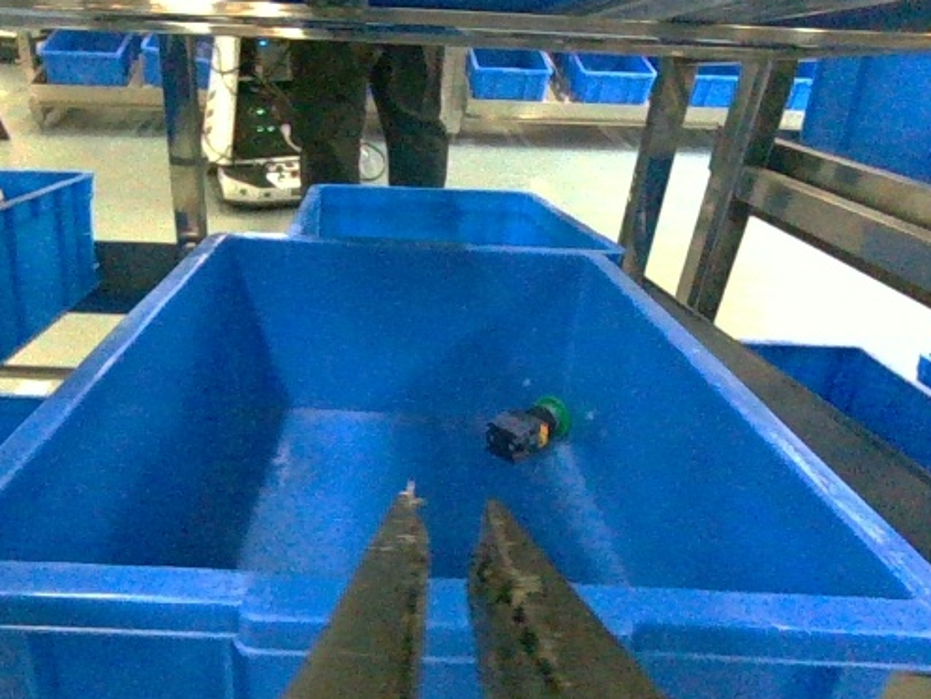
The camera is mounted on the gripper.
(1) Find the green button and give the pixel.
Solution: x=530, y=427
